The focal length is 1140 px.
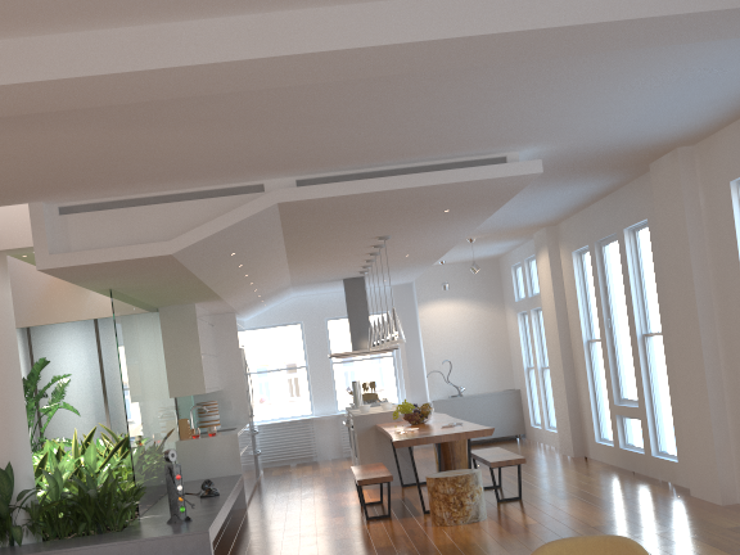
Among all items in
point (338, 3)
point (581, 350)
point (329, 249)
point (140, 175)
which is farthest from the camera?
point (581, 350)

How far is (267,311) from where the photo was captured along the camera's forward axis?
17.5 m

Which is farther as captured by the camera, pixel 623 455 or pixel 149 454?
pixel 623 455

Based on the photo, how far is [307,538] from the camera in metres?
9.38

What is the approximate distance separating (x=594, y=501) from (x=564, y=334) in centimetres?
398

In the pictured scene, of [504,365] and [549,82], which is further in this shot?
[504,365]

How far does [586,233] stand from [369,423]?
314cm

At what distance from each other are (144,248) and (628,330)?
536 cm

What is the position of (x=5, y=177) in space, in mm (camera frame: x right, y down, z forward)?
(-2086, -566, 6625)

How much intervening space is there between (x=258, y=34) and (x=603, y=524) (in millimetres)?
5085

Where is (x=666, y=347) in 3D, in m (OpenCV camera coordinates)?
(2.54, 0.60, 9.72)

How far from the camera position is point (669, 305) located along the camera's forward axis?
9.12 metres

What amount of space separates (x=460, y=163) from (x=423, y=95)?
207 cm

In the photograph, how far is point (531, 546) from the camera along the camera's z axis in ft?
25.3

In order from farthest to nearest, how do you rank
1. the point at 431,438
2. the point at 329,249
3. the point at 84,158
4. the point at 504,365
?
the point at 504,365
the point at 329,249
the point at 431,438
the point at 84,158

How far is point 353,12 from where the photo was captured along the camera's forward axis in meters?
4.56

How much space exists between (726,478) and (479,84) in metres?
4.20

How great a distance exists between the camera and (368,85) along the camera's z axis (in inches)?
217

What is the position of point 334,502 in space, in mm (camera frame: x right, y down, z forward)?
(-366, 2331, 11662)

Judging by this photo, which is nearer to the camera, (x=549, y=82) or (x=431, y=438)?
(x=549, y=82)

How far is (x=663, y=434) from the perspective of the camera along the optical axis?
33.8ft

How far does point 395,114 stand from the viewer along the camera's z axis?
6.23 meters

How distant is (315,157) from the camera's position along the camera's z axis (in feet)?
23.5
